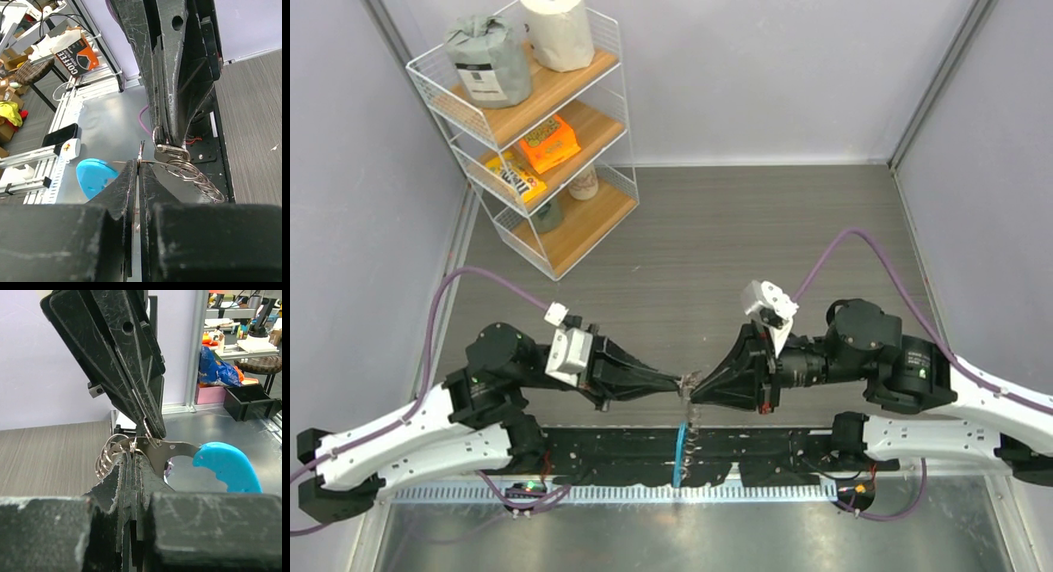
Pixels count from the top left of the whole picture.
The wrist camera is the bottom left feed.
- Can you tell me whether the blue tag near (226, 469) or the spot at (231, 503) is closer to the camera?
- The spot at (231, 503)
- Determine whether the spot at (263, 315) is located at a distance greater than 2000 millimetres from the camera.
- Nope
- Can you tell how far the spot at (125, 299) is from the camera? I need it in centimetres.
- 15.7 centimetres
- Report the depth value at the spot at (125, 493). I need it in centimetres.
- 8.6 centimetres
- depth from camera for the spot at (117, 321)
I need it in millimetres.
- 160 millimetres
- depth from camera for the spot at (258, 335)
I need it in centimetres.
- 121.4 centimetres
